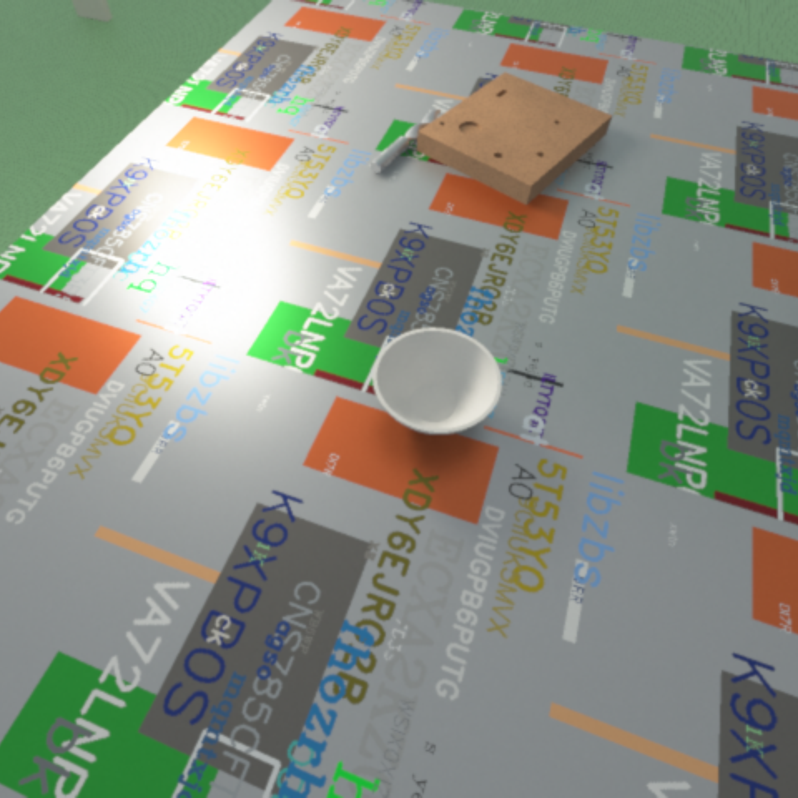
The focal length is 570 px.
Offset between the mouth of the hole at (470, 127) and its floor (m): 0.004
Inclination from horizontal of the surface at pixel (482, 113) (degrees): 0
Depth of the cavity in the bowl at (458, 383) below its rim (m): 0.030
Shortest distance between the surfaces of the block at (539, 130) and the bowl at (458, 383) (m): 0.194
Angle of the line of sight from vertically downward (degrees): 34
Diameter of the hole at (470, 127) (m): 0.022
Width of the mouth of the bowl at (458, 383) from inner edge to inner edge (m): 0.077
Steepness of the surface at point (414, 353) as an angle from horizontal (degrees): 53
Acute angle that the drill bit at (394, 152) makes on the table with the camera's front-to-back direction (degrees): 30
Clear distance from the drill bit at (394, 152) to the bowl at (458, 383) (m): 0.219
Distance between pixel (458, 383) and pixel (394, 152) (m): 0.268
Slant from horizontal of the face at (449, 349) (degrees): 56
